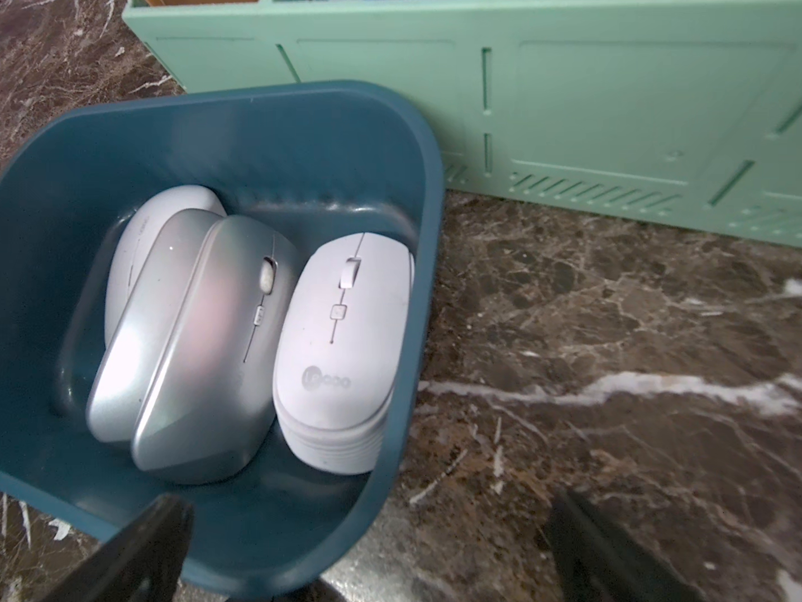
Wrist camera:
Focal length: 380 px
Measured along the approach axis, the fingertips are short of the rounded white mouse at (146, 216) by 0.15 m.
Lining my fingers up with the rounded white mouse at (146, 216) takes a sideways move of 0.12 m to the left.
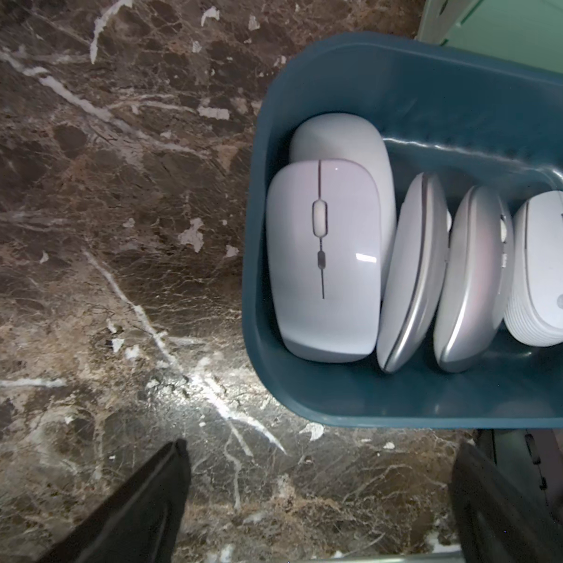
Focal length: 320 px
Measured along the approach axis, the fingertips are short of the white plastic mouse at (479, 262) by 0.10 m.
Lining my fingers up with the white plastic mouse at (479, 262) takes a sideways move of 0.09 m to the right.
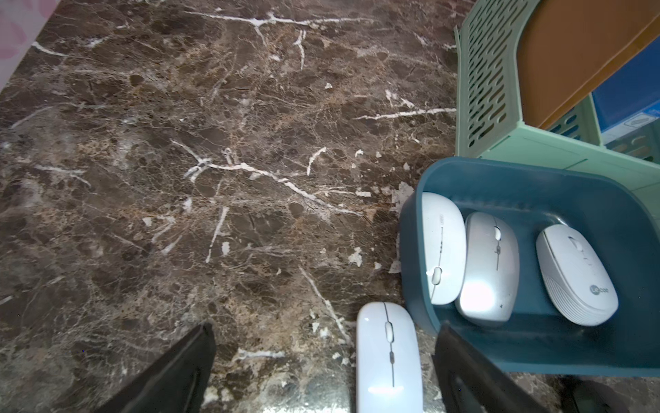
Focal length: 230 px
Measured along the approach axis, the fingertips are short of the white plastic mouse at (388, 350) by 0.06 m.
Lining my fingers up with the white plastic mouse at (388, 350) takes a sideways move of 0.06 m to the right.
